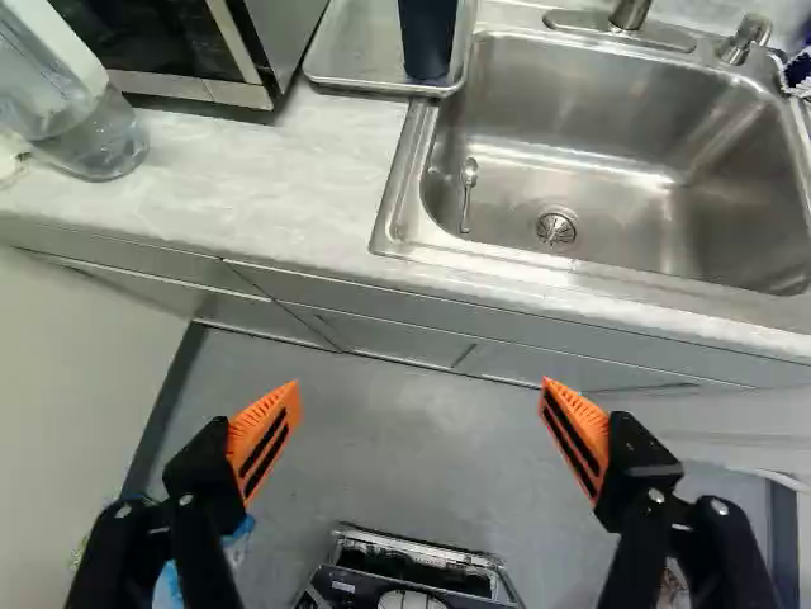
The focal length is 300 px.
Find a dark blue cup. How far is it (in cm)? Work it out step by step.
Location: (426, 19)
Endpoints: (402, 39), (453, 39)
Size in pixels = 453 − 402 = 51 px
Physical size ≈ 6.6 cm
Depth = focal length × physical size / size in pixels = 300 × 6.6 / 51 = 38.8 cm
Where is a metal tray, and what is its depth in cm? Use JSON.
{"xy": [356, 51], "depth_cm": 43.7}
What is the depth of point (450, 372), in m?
1.08
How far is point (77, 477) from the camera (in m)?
0.81
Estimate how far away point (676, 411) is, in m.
0.70
